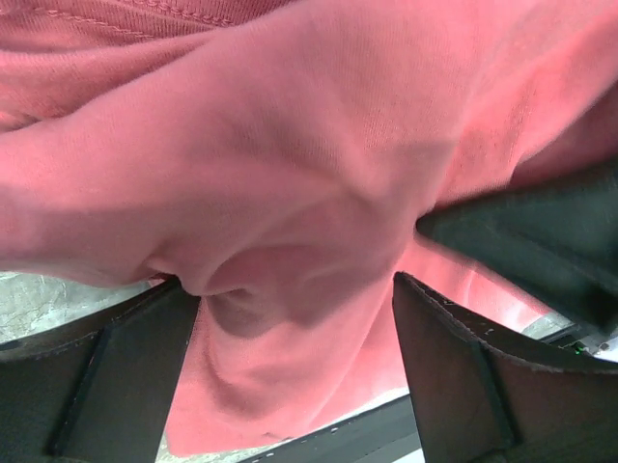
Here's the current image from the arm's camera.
The spot at <380, 384> lies at roughly 8.1in from the camera.
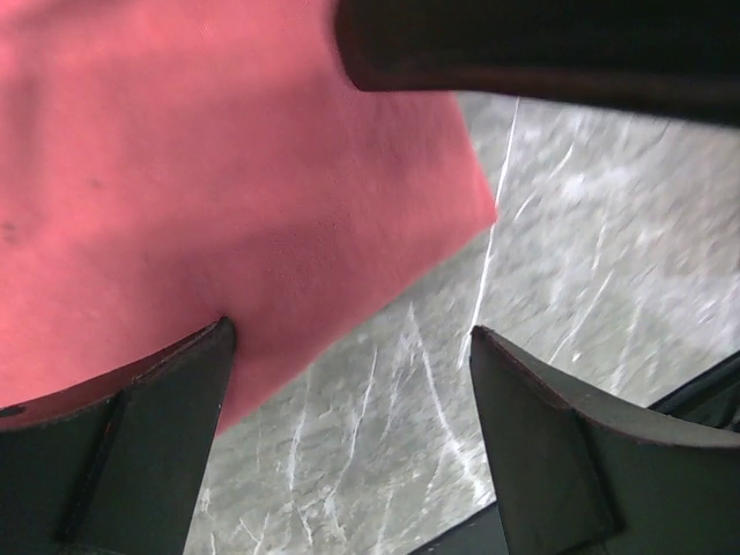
The spot at <387, 301> lies at roughly 7.6in from the camera.
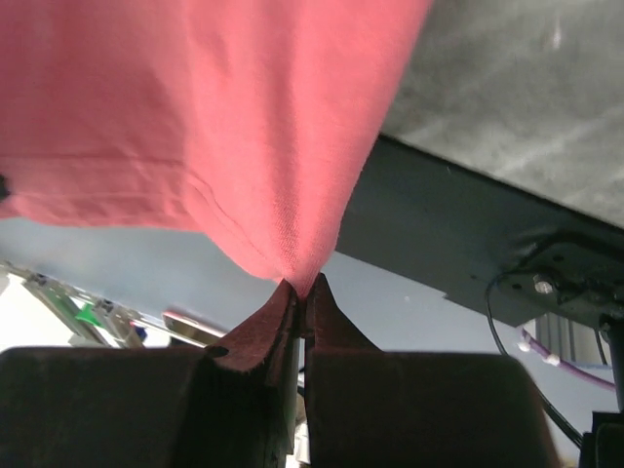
The spot at <326, 63> lies at roughly 6.0in from the camera.
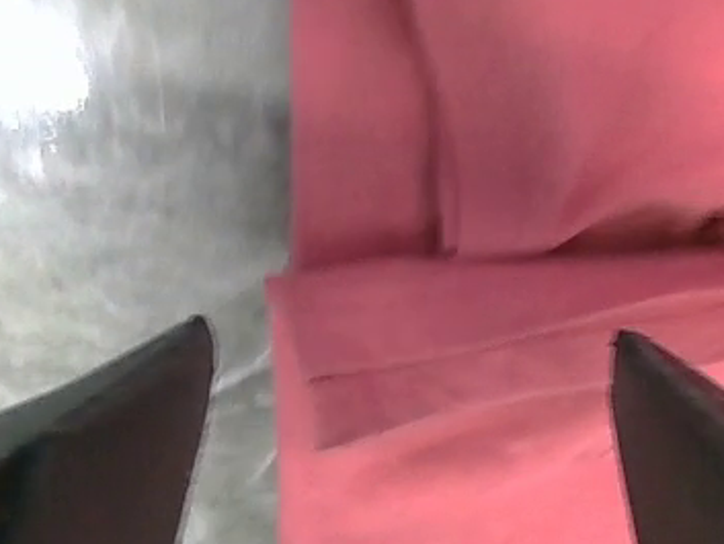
The spot at <122, 173> lies at roughly 7.5in from the camera.
